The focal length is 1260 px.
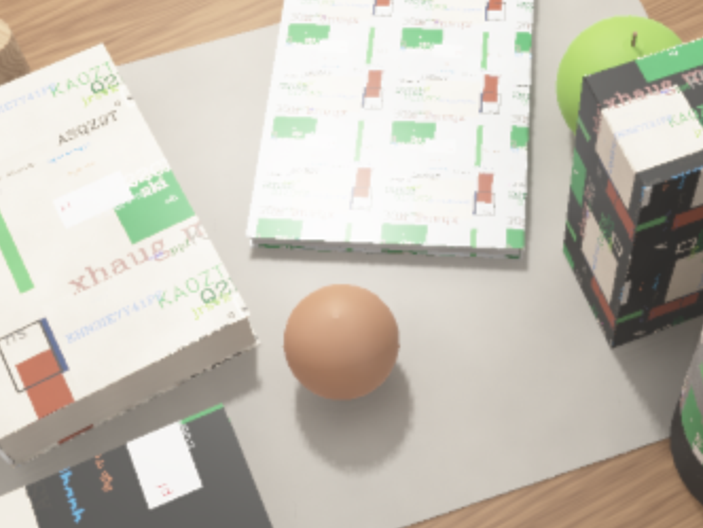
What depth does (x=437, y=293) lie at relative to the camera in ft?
2.167

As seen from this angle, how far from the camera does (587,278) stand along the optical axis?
0.634 m

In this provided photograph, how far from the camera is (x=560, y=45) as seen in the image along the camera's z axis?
0.732 m

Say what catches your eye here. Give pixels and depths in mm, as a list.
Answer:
- box (676, 170): 504 mm
- book (60, 253): 652 mm

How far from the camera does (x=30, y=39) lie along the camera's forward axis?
30.25 inches

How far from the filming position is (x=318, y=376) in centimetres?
59.9

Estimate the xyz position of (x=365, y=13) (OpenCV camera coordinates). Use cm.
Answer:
(0.8, -14.7, 74.0)

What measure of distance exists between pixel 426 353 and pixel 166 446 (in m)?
0.136

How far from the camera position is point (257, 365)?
0.650 meters

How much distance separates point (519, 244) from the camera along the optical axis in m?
0.656

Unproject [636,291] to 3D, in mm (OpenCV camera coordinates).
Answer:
(134, 13, 584)

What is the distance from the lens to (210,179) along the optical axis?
2.322ft
